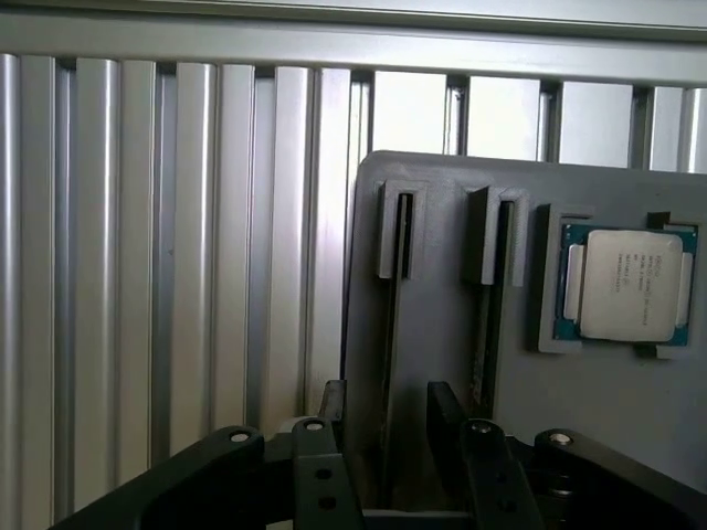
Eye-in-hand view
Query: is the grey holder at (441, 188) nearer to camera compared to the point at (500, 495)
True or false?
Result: false
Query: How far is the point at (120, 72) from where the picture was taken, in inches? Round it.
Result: 7 inches
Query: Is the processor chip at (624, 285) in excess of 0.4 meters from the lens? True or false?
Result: false
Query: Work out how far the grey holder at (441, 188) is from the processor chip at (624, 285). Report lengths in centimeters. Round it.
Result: 8 centimeters
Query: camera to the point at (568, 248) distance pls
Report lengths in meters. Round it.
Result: 0.16 meters
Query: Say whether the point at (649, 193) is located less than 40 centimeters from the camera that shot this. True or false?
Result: true
